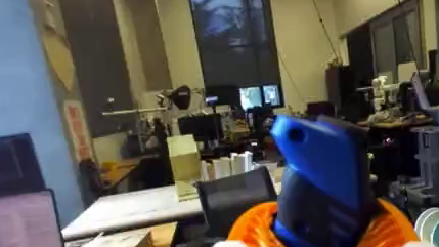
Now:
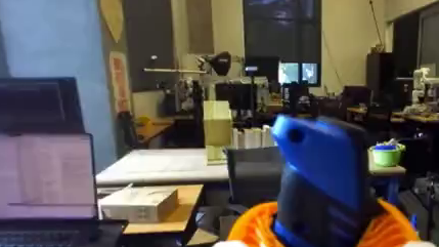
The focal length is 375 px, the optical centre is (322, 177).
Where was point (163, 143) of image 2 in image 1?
[130, 186]
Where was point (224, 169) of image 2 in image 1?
[197, 203]
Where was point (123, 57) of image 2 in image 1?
[78, 105]
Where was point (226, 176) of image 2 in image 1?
[200, 210]
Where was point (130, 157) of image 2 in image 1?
[98, 205]
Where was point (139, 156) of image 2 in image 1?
[107, 202]
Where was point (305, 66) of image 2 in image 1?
[266, 88]
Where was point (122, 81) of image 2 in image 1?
[80, 129]
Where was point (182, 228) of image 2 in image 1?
out of view
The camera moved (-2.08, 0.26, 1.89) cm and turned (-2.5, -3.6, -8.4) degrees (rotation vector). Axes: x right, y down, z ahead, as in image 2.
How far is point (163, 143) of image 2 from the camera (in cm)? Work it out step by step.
Same point in image 1: (130, 186)
Lens distortion: small
With the camera's turn undone = (130, 186) rotated by (2.5, 3.6, 8.4) degrees = (160, 144)
Disparity in x = 160 − 163 = -3 px, too small to triangulate
Depth by eye ≈ 388.5 cm
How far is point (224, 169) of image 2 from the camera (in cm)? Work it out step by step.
Same point in image 1: (197, 203)
Lens distortion: small
With the camera's turn undone = (197, 203) rotated by (2.5, 3.6, 8.4) degrees = (222, 170)
Disparity in x = 222 − 224 = -2 px, too small to triangulate
Depth by eye ≈ 210.6 cm
